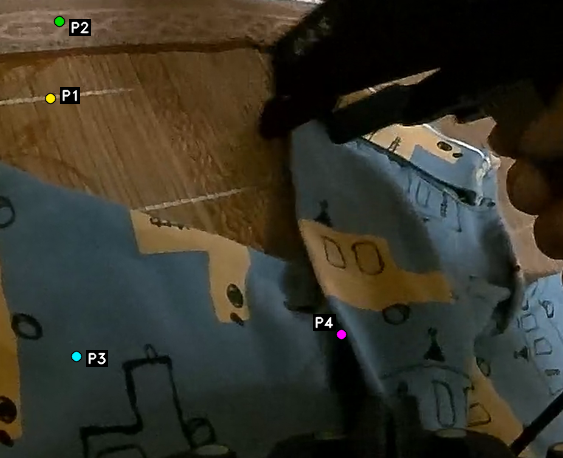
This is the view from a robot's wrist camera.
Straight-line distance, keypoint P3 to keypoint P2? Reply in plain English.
0.16 meters
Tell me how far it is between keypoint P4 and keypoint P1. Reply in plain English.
It comes to 0.15 meters.
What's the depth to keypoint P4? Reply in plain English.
That's 0.20 meters.
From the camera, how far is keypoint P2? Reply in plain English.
It's 0.22 meters away.
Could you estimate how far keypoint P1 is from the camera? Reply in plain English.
It's about 0.21 meters away.
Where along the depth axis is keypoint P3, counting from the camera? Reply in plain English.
Depth: 0.15 meters.
